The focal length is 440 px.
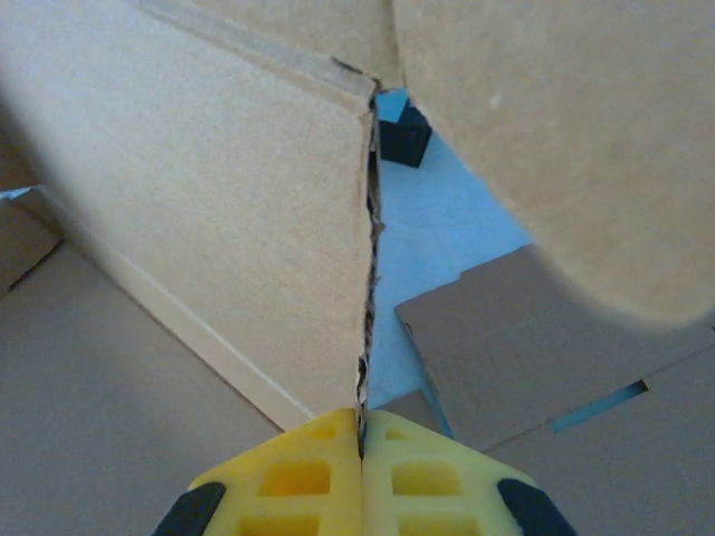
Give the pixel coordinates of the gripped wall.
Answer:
[318, 246]

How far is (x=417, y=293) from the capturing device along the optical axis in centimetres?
28.4

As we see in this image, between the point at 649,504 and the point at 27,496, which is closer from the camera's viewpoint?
the point at 649,504

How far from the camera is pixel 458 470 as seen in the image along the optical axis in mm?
68

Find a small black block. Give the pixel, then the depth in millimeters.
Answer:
(404, 132), 300 millimeters

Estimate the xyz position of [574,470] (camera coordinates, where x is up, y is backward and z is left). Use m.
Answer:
(-0.107, -0.231, -0.118)

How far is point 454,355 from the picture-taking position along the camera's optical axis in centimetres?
26.4

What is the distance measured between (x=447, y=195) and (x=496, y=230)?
4.3 centimetres

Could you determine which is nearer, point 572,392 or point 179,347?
point 572,392

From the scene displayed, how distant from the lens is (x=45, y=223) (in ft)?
0.976

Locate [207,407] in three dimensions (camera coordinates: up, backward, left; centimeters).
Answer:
(-8.3, -26.3, 8.7)

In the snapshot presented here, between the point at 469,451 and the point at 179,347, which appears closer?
the point at 469,451

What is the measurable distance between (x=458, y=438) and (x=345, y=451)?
7.54 inches

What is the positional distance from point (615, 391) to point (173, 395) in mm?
259

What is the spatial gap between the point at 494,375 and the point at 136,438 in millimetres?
214

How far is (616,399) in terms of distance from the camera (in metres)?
0.245

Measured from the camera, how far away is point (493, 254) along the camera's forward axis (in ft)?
0.960

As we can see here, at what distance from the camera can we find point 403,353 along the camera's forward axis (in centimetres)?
26.8

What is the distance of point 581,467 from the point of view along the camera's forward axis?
232mm
